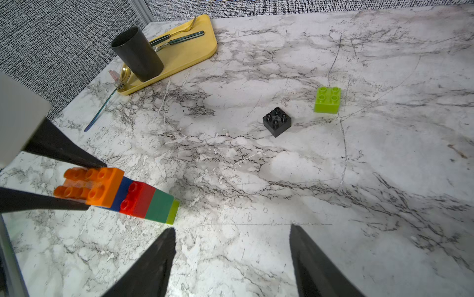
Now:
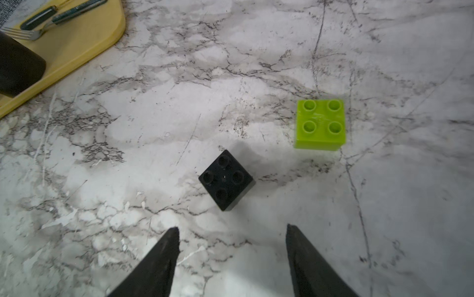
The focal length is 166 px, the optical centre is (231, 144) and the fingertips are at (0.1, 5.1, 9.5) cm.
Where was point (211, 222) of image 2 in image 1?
[265, 142]
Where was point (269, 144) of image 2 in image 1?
[300, 110]
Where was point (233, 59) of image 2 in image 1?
[282, 70]
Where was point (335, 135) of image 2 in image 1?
[334, 100]
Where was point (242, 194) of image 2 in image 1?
[284, 126]
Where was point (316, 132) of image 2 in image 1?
[325, 99]
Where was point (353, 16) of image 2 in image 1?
[354, 53]
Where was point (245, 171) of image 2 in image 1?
[287, 115]
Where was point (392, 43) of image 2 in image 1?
[373, 68]
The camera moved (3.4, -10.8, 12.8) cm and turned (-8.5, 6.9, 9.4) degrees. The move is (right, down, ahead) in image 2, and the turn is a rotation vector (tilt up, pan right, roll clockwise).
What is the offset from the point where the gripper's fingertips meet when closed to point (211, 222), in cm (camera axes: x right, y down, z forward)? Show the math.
In image 1: (265, 142)
Lens distortion: small
With the camera's turn undone = (265, 142) rotated by (8.5, -6.9, -9.4) degrees = (242, 114)
Shift in y = 114 - 222 = -108 px
Pixels from centre = 114 - 144 = -30 px
Depth = (focal length * move down - pixels from centre * move ahead) / shift = (166 * (-10.8) - (-30) * 12.8) / (-108) = (-1792.8 - (-384)) / (-108) = -1408.8 / (-108) = 13.0 cm
Right of the camera: about -1.6 cm
Down from the camera: about 5.8 cm
From the fingertips = (right, down, depth) - fingertips = (-1.6, 5.8, 13.0) - (0.1, 5.1, 9.5) = (-1.7, 0.7, 3.5) cm
If I closed now, would that point be between the fingertips? no
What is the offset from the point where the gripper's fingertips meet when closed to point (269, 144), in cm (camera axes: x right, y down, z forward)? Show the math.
In image 1: (300, 110)
Lens distortion: small, but non-square pixels can throw off triangulation
Depth by eye: about 14.4 cm
Right of the camera = (x - centre x) * depth / focal length = (269 - 231) * 14.4 / 166 = 3.3 cm
Down from the camera = (y - centre y) * depth / focal length = (144 - 144) * 14.4 / 166 = 0.0 cm
From the fingertips = (right, down, depth) - fingertips = (3.3, 0.0, 14.4) - (0.1, 5.1, 9.5) = (3.2, -5.1, 4.9) cm
If I closed now, would that point be between the fingertips? no
